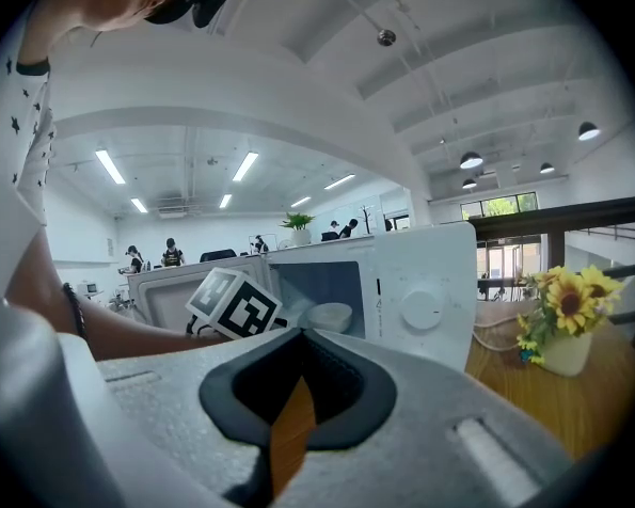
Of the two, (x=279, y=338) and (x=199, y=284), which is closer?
(x=279, y=338)

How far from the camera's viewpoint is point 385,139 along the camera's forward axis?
2.876 metres

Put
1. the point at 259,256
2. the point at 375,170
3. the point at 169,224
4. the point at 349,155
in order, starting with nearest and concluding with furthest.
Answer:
the point at 259,256 < the point at 349,155 < the point at 375,170 < the point at 169,224

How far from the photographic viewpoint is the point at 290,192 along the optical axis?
542.4cm

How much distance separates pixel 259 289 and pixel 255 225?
5.742 meters

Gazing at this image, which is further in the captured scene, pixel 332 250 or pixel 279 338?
pixel 332 250

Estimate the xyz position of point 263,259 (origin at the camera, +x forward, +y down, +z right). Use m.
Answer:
(0.433, 0.016, -0.151)

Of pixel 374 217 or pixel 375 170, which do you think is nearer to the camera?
pixel 375 170

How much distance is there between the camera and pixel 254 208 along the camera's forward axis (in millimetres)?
5217

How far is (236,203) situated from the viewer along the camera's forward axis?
193.63 inches

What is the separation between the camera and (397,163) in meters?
3.180

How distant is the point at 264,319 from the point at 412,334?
16.3 cm

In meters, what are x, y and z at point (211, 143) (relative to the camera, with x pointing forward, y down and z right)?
(2.551, -2.291, -2.138)

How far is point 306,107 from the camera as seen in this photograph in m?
1.507

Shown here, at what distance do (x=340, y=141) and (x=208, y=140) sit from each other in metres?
2.661

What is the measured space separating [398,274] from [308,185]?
5.663 meters

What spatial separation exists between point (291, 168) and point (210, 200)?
2904 millimetres

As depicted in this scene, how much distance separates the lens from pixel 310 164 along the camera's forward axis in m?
4.137

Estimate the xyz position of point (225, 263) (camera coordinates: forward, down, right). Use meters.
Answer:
(0.370, 0.023, -0.230)

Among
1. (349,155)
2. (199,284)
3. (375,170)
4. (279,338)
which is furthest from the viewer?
(375,170)

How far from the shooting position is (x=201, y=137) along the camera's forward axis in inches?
89.61

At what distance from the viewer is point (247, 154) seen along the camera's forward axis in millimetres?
2616

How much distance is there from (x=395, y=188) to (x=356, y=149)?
306.4 centimetres
